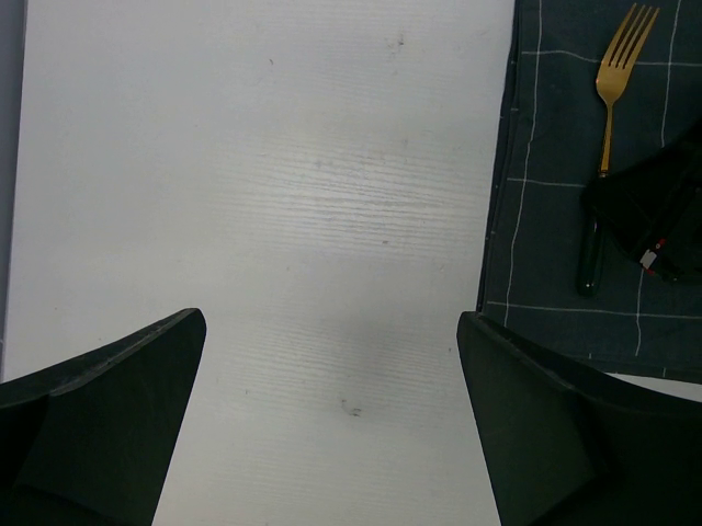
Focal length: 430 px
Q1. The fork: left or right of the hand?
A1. Right.

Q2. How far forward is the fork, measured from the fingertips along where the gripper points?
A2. 217mm.

